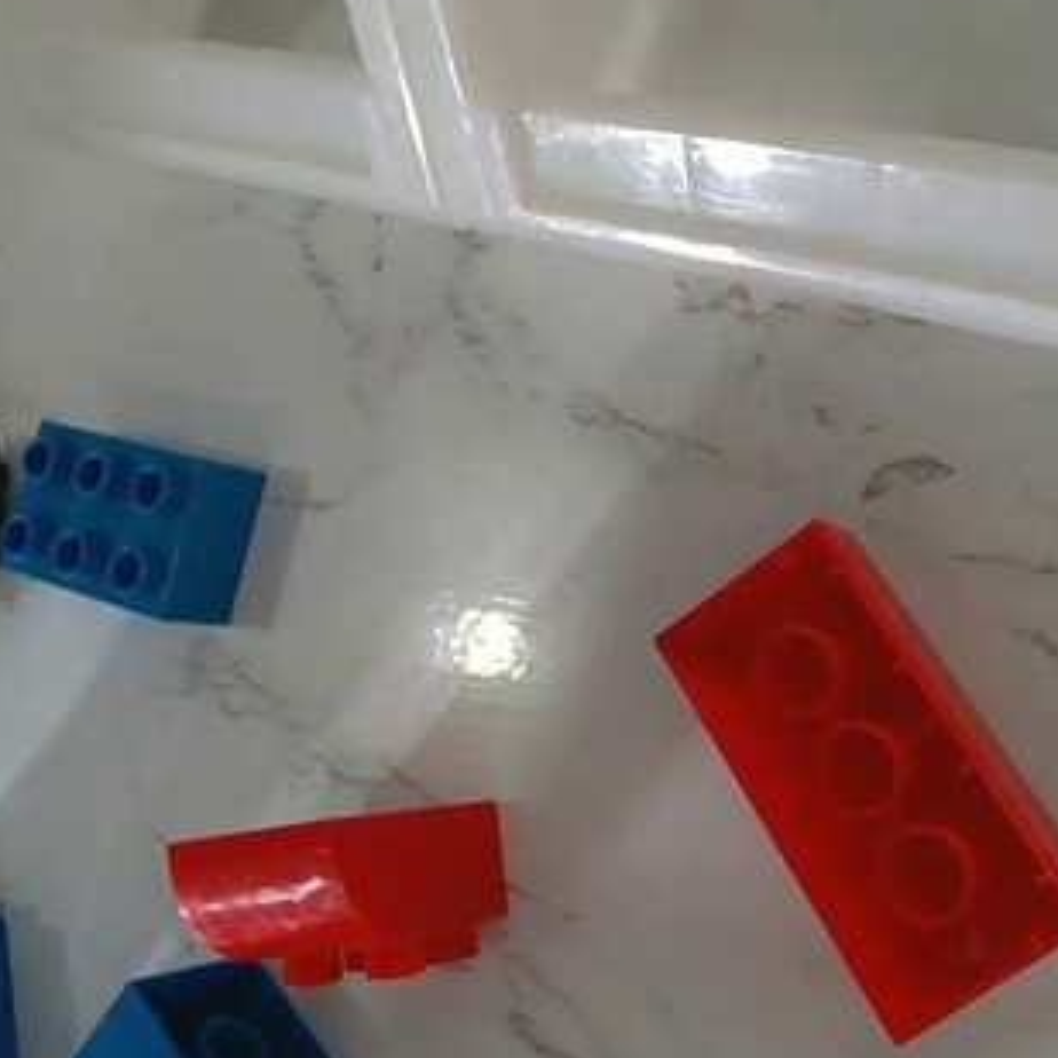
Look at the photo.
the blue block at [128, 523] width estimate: 3.1 cm.
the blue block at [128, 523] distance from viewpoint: 26.4 cm.
